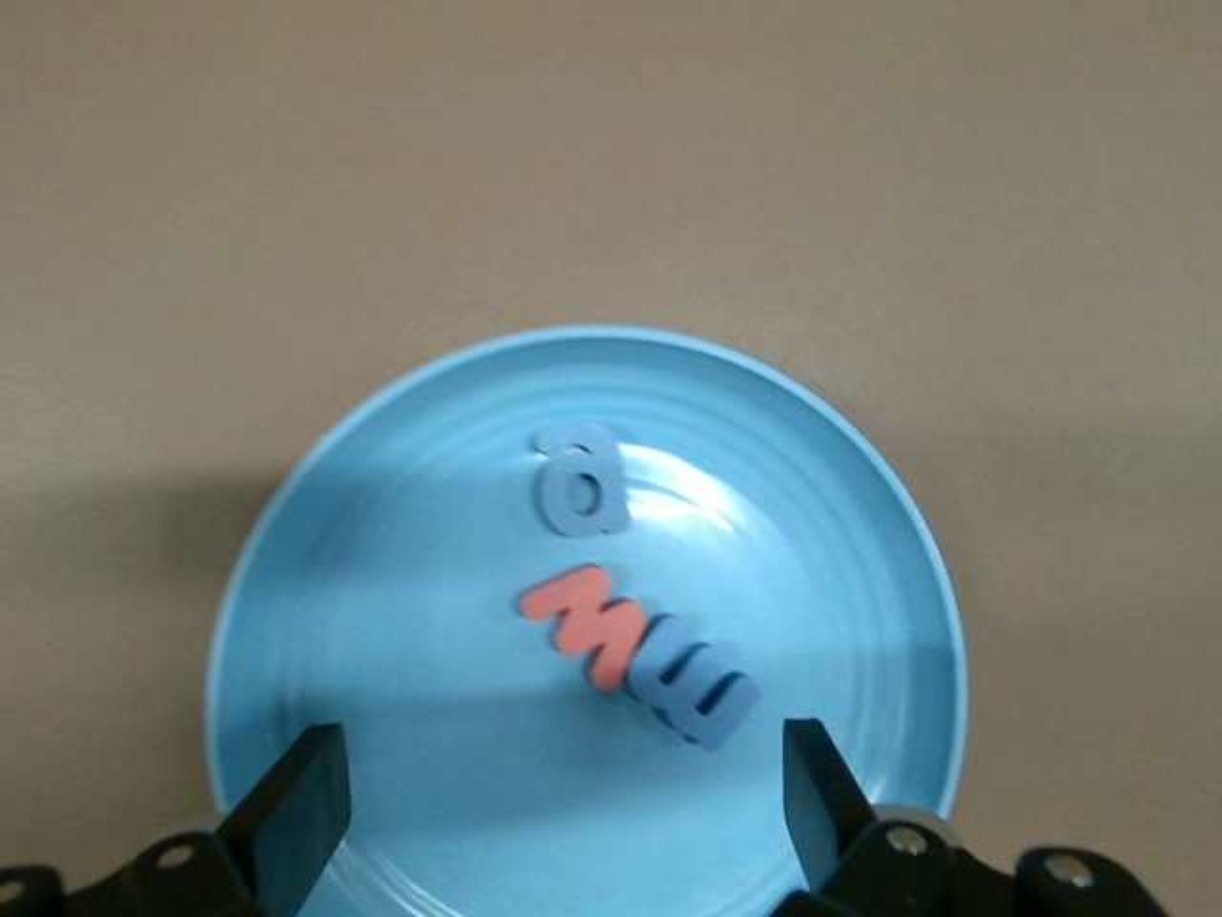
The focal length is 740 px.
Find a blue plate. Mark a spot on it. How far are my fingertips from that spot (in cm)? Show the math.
Where the fingertips would meet: at (566, 730), depth ≈ 16.4 cm
Blue plate: at (520, 791), depth ≈ 20.7 cm
Ahead = object depth − fingertip depth = 20.7 − 16.4 = 4.3 cm
Right of the fingertips ≈ -1.6 cm
Down from the fingertips ≈ 3.3 cm
Total distance = √(ahead² + right² + down²) = √(4.3² + (-1.6)² + 3.3²) = 5.7 cm
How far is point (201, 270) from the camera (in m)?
0.205
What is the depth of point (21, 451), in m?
0.200
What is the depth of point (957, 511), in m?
0.226
